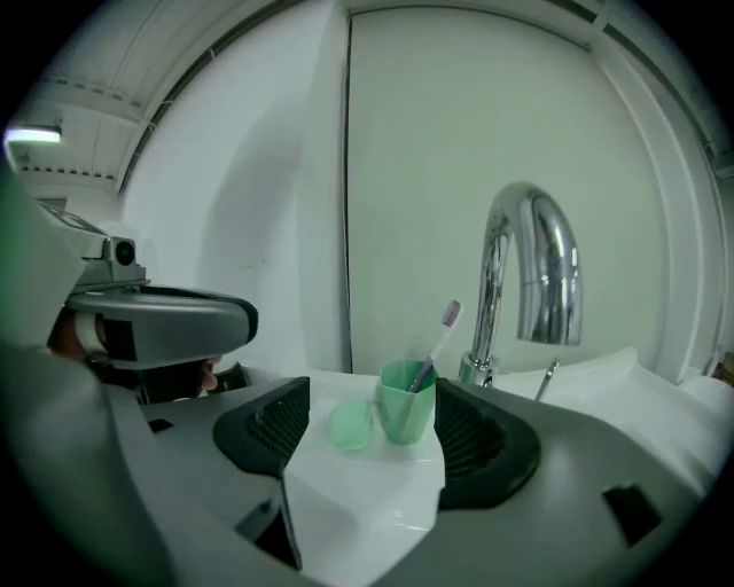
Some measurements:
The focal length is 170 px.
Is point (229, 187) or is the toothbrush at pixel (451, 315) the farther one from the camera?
point (229, 187)
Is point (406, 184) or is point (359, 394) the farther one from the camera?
point (406, 184)
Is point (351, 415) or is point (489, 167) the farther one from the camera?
point (489, 167)
